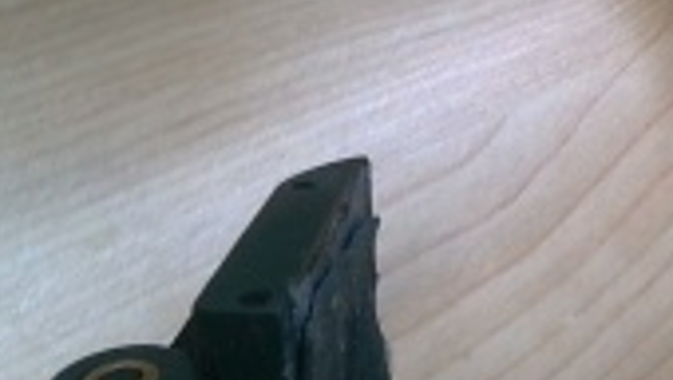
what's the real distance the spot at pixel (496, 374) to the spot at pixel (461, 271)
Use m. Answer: About 0.018 meters apart.
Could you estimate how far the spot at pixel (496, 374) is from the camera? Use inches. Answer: The spot at pixel (496, 374) sits about 5.3 inches away.
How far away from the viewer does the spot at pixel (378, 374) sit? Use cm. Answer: That's 10.3 centimeters.
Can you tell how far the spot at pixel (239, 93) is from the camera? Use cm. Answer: 14.1 centimeters from the camera.
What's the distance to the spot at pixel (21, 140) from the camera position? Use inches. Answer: 5.2 inches.
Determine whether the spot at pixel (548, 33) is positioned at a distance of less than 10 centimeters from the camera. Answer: no
